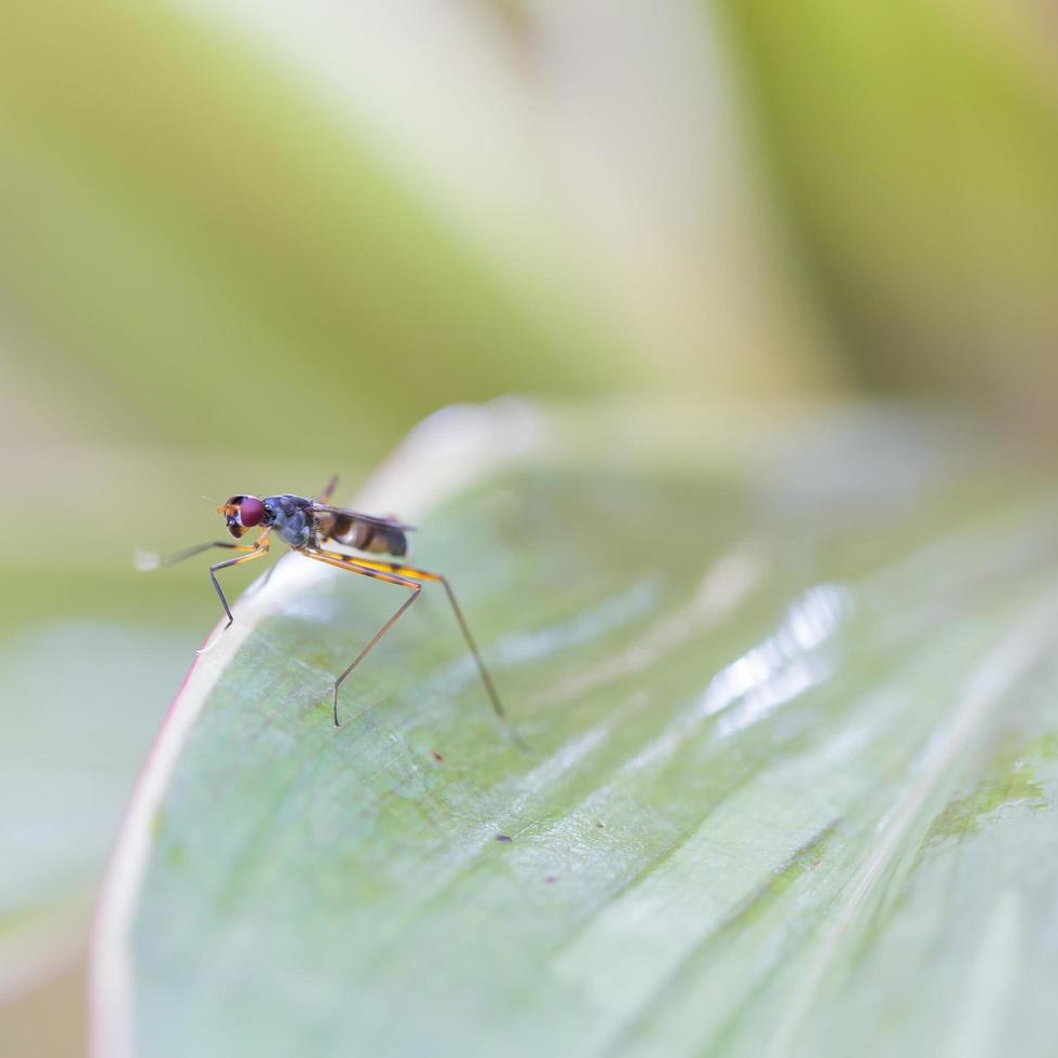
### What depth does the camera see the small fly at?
Approximately 2.5 inches.

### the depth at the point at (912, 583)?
Depth: 2.3 inches.

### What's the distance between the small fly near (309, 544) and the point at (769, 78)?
Approximately 1.0 inches.

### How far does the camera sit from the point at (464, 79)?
Looks like 2.7 inches.

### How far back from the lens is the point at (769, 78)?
It's about 2.7 inches away.

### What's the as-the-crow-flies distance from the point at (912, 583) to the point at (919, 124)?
Looks like 0.8 inches.

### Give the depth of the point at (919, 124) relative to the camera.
The camera is 2.6 inches from the point at (919, 124).

